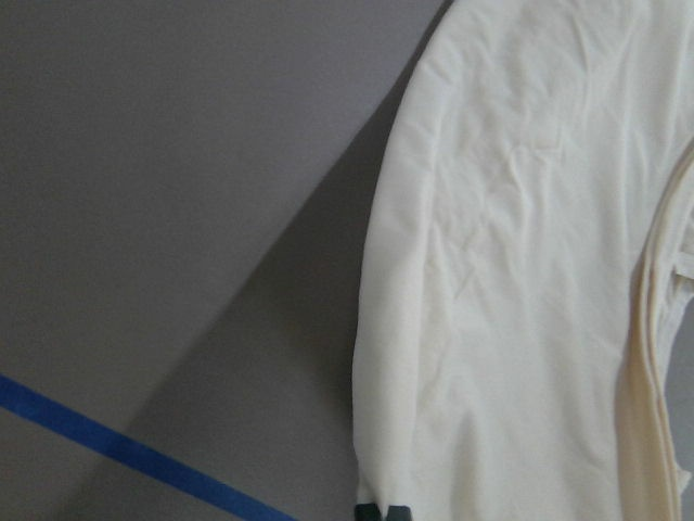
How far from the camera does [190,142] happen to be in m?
0.210

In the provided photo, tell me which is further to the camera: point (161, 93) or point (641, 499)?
point (641, 499)

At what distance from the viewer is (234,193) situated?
0.219 metres

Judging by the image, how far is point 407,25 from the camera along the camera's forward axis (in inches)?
10.23

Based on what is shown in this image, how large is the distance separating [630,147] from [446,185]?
0.572 ft

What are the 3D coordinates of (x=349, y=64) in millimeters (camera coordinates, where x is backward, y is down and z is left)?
(-245, -96, -1)

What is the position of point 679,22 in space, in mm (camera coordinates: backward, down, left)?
(-367, -177, -243)

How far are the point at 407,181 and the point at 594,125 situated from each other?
173mm

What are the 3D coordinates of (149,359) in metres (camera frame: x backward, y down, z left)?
(-0.205, 0.039, 0.080)

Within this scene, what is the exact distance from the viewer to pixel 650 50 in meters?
0.352

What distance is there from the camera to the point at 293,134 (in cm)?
23.2

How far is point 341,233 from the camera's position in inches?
9.56

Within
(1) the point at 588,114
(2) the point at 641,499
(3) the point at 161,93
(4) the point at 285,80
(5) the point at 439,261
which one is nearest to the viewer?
(3) the point at 161,93

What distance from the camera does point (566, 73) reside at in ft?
1.013

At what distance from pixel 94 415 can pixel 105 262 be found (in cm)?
5.9

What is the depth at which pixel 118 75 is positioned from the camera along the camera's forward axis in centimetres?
19.7

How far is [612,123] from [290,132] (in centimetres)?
23.0

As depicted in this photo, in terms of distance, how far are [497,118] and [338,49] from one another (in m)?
0.097

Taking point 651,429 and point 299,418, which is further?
point 651,429

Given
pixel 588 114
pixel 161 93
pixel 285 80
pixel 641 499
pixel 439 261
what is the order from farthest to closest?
pixel 641 499 → pixel 588 114 → pixel 439 261 → pixel 285 80 → pixel 161 93

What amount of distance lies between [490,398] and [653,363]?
16.0cm

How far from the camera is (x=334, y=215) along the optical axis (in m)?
0.241

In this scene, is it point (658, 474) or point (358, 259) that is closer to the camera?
point (358, 259)
